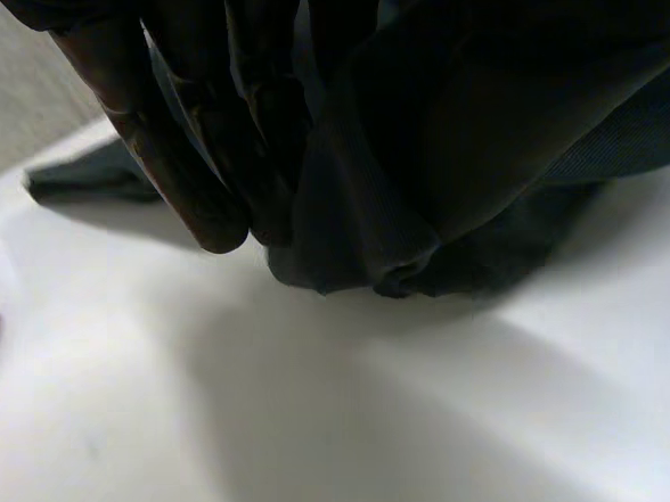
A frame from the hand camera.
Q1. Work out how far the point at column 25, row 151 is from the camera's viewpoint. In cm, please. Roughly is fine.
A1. 53 cm

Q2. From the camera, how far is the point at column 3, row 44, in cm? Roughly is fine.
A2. 49 cm

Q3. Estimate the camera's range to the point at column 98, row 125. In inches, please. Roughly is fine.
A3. 22 in

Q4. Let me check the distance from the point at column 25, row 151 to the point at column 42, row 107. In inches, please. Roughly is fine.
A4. 2 in

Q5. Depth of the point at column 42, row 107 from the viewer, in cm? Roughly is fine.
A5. 53 cm

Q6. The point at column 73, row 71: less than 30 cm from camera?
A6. nope

